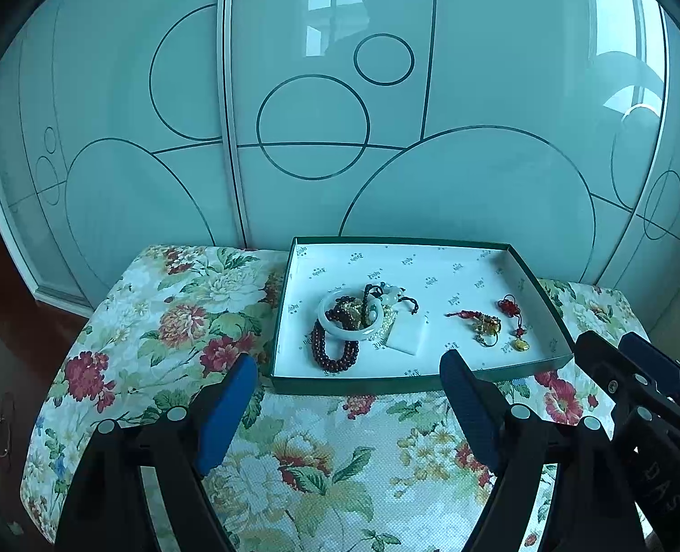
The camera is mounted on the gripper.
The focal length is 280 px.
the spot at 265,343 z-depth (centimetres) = 28
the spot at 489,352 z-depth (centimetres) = 27
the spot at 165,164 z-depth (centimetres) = 36
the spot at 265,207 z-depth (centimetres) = 41
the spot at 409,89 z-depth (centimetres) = 28
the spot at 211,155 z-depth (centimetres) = 35
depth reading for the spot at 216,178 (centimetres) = 38
